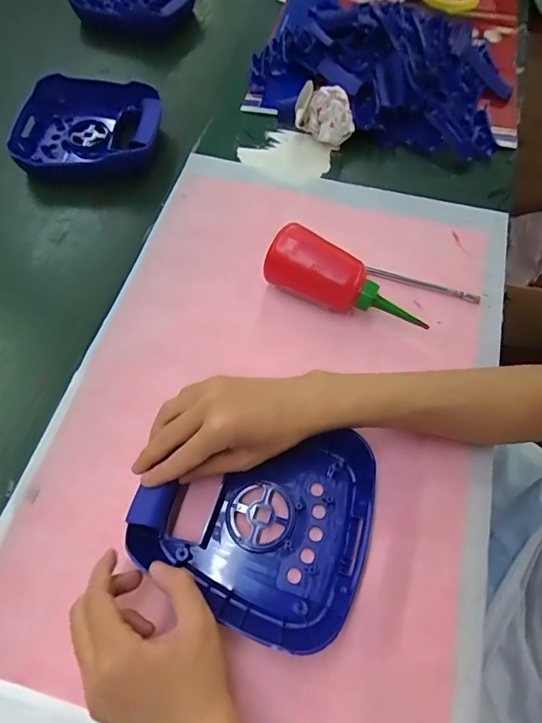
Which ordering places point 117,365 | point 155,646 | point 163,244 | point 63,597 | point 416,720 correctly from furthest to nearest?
point 163,244
point 117,365
point 63,597
point 416,720
point 155,646

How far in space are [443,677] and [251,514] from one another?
0.180 m

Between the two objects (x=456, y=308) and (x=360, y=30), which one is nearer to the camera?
(x=456, y=308)

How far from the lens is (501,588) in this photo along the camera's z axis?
476 millimetres

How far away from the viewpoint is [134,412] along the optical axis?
43.7 cm

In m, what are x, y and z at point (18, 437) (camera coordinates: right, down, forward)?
(-0.252, 0.076, 0.456)

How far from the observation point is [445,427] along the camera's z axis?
39.7cm

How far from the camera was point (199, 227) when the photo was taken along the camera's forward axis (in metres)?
0.538

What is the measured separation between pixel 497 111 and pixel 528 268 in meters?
0.729

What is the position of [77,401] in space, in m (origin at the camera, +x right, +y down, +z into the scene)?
(-0.182, 0.038, 0.430)

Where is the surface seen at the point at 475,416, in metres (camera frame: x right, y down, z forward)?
(0.175, 0.047, 0.391)

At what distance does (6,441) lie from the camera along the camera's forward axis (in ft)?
1.476

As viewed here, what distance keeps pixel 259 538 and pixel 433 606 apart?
0.473 feet

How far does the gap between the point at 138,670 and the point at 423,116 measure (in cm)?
65.6

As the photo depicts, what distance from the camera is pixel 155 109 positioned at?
0.594 meters

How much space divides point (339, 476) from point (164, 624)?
0.179 metres

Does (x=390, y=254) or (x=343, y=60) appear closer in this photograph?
(x=390, y=254)

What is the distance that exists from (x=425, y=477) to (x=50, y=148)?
2.011 ft

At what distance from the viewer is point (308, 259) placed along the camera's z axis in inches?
17.85

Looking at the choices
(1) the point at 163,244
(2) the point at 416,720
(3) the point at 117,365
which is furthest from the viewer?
(1) the point at 163,244

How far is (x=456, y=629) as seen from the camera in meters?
0.345

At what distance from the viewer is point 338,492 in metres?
0.397

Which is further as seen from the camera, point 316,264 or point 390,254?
point 390,254
